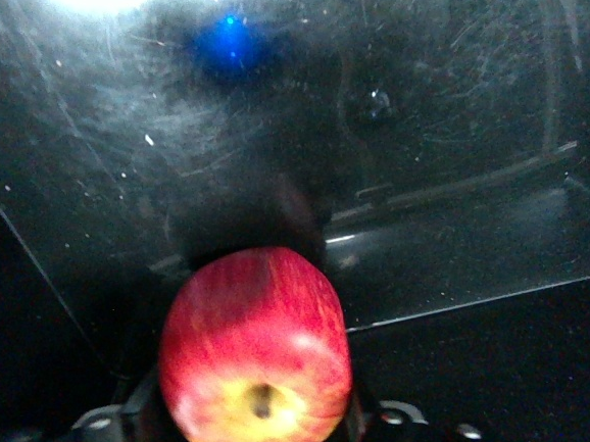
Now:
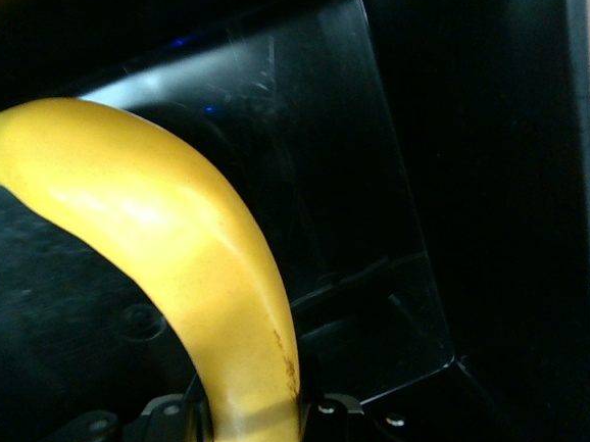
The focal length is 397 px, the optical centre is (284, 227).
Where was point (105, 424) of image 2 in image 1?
on the gripper
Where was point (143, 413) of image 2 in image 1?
on the gripper
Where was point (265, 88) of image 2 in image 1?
out of view
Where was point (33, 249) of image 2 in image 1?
out of view
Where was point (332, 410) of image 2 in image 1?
on the gripper
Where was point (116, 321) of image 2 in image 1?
[347, 98]
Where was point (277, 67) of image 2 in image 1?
out of view
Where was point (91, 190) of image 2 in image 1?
out of view
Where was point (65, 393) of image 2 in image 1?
[246, 193]
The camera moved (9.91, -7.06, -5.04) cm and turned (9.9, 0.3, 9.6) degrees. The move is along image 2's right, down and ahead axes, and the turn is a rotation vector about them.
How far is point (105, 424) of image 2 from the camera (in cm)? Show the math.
Match in image 1: it moves with the camera, so can't triangulate
Depth by eye ≈ 10.8 cm
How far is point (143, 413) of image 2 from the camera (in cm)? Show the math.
Match in image 1: it moves with the camera, so can't triangulate
Depth by eye ≈ 11.9 cm
